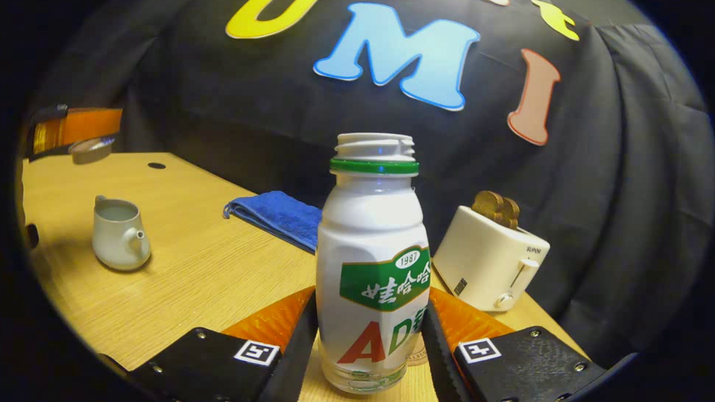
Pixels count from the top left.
Operator: At which pixel can you see a folded blue towel, and how far away, in inches?
Robot: (277, 212), 17.8 inches
Operator: Point to a white toaster, then give the depth in inches.
Robot: (493, 256), 11.5 inches
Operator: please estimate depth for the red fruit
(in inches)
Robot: Red fruit not found.
Operator: Point to a wooden table, then give the depth in inches.
Robot: (204, 285), 8.6 inches
